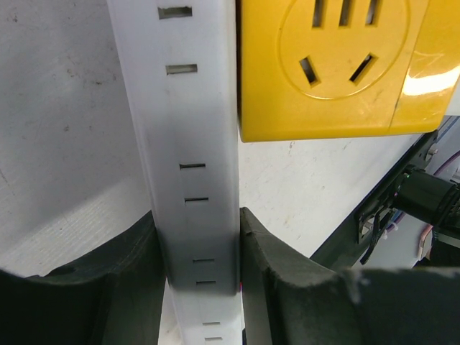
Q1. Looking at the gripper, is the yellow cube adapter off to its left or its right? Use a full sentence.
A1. Compared with the jaws, the yellow cube adapter is off to the right.

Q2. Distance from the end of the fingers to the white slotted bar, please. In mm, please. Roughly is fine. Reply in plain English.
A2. Straight-line range from the fingertips to the white slotted bar: 87 millimetres.

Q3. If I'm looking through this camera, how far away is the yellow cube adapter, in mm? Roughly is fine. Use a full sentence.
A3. The z-distance from the camera to the yellow cube adapter is 82 millimetres.

